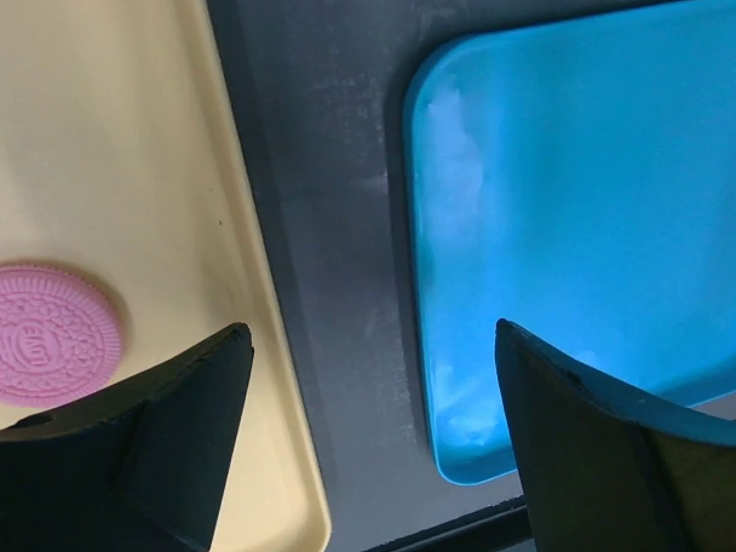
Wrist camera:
Operator: hey which is further back, point x=417, y=311 or point x=211, y=49
Robot: point x=417, y=311
Operator: What is the depth value of point x=521, y=193, in meters? Just the number.
Robot: 0.165
Operator: Which has more distance from the camera: point x=717, y=392 or point x=425, y=101?
Robot: point x=717, y=392
Operator: how far away is point x=613, y=143 from the camera in this shot
[meters] Just the number.
Robot: 0.166
Operator: Quick one: depth of point x=96, y=243, in meters? Just the number.
Robot: 0.132
Operator: For the log: distance between point x=211, y=49 and point x=521, y=193, in meters? Just the number.
Robot: 0.108
